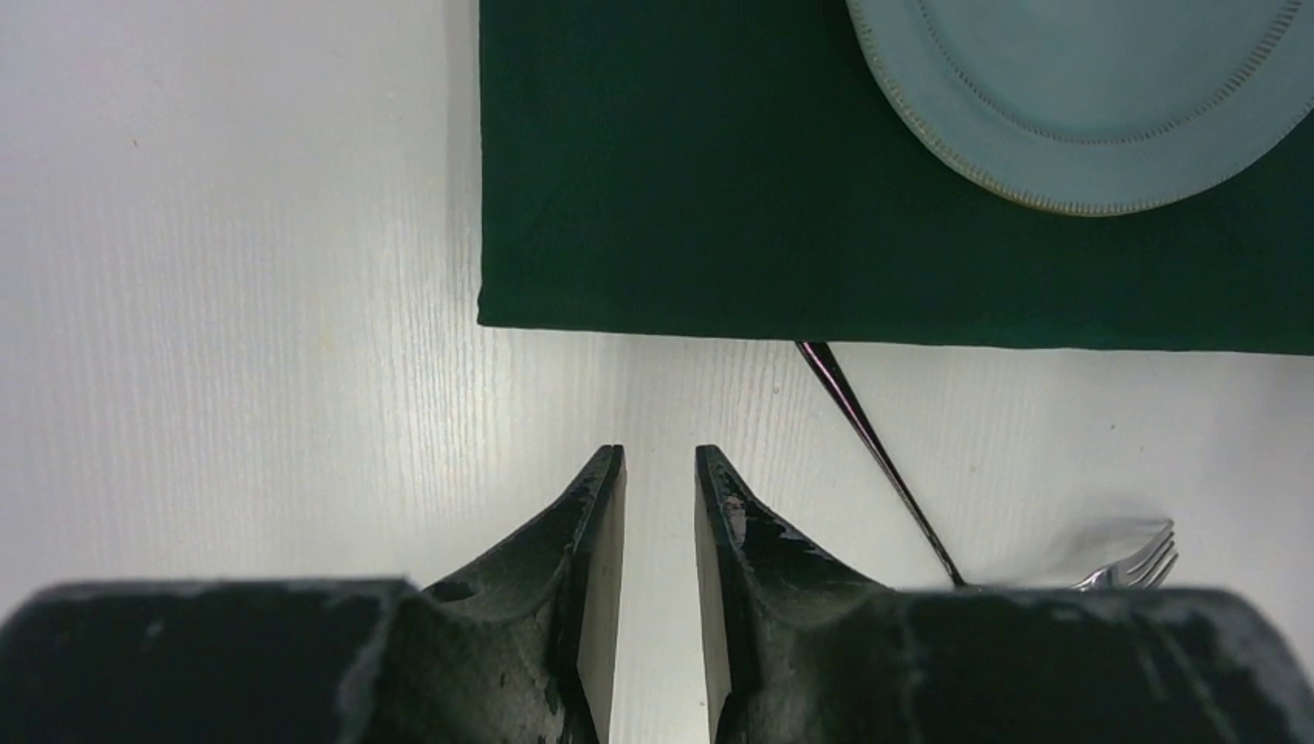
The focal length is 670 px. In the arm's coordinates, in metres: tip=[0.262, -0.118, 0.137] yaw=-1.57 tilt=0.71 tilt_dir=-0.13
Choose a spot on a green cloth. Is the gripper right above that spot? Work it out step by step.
Green cloth: pixel (722, 200)
Spot straight below the gripper: (627, 364)
Error right in the image ≈ 0.038 m
Error up in the image ≈ 0.064 m
Image right, in the arm's axes = (cos(yaw), sin(yaw)) = (cos(-1.57), sin(-1.57)) = (0.001, -1.000)
Image up, in the arm's axes = (-sin(yaw), cos(yaw)) = (1.000, 0.001)
Move = error right × image right + error up × image up = 0.038 × (0.001, -1.000) + 0.064 × (1.000, 0.001) = (0.064, -0.038) m
New position = tip + move = (0.262, -0.118) + (0.064, -0.038) = (0.326, -0.156) m
Length of the move = √(0.064² + (-0.038)²) = 0.074 m
Lined up (within 0.02 m)? 0.074 ≥ 0.02, so no
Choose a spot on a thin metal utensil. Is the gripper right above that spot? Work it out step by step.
Thin metal utensil: pixel (814, 349)
Spot straight below the gripper: (627, 364)
Error right in the image ≈ 0.079 m
Error up in the image ≈ 0.004 m
Image right, in the arm's axes = (cos(yaw), sin(yaw)) = (cos(-1.57), sin(-1.57)) = (0.001, -1.000)
Image up, in the arm's axes = (-sin(yaw), cos(yaw)) = (1.000, 0.001)
Move = error right × image right + error up × image up = 0.079 × (0.001, -1.000) + 0.004 × (1.000, 0.001) = (0.004, -0.079) m
New position = tip + move = (0.262, -0.118) + (0.004, -0.079) = (0.266, -0.197) m
Length of the move = √(0.004² + (-0.079)²) = 0.079 m
Lined up (within 0.02 m)? 0.079 ≥ 0.02, so no
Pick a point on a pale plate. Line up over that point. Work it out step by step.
Pale plate: pixel (1097, 104)
Spot straight below the gripper: (627, 364)
Error right in the image ≈ 0.184 m
Error up in the image ≈ 0.101 m
Image right, in the arm's axes = (cos(yaw), sin(yaw)) = (cos(-1.57), sin(-1.57)) = (0.001, -1.000)
Image up, in the arm's axes = (-sin(yaw), cos(yaw)) = (1.000, 0.001)
Move = error right × image right + error up × image up = 0.184 × (0.001, -1.000) + 0.101 × (1.000, 0.001) = (0.101, -0.184) m
New position = tip + move = (0.262, -0.118) + (0.101, -0.184) = (0.363, -0.302) m
Length of the move = √(0.101² + (-0.184)²) = 0.210 m
Lined up before moving (within 0.02 m)? 0.210 ≥ 0.02, so no
